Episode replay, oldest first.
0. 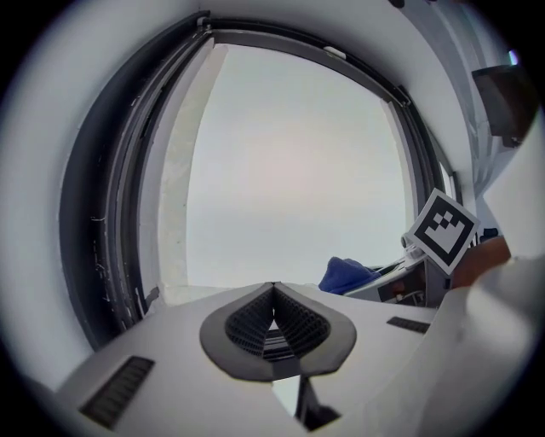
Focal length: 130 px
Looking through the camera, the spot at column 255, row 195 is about 0.242 metres away.
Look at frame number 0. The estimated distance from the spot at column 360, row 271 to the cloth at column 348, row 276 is 0.020 metres.
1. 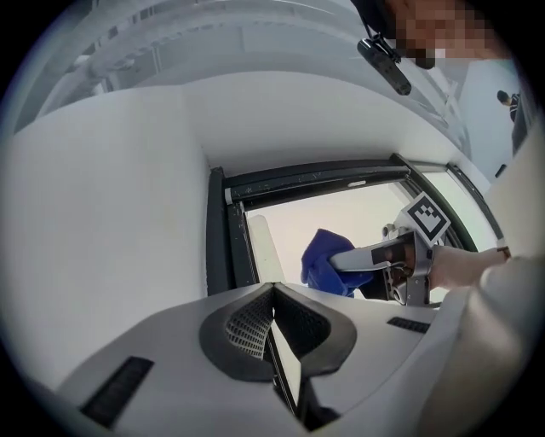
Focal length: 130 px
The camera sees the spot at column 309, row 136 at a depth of 0.367 metres.
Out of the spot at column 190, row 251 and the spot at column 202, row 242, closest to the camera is the spot at column 190, row 251.
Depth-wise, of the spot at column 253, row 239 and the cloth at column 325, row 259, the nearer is the cloth at column 325, row 259.
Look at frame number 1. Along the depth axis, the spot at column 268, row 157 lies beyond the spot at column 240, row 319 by 0.335 metres.
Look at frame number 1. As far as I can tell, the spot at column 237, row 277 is 0.222 metres from the camera.
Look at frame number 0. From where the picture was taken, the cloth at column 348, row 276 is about 0.168 metres away.
